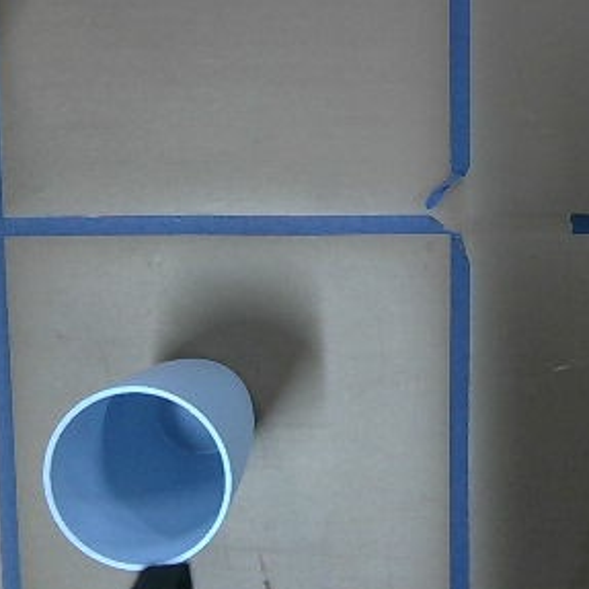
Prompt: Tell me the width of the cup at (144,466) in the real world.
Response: 97 millimetres.

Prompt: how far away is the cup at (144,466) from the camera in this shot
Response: 468 millimetres.

